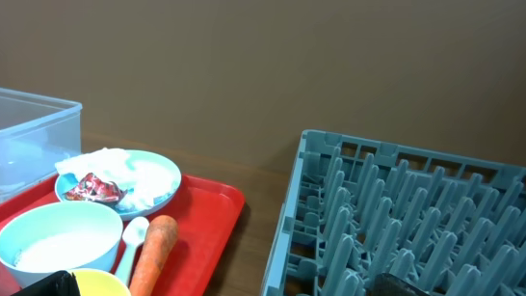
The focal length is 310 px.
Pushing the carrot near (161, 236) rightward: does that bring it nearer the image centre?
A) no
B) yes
B

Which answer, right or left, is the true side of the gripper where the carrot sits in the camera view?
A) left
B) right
A

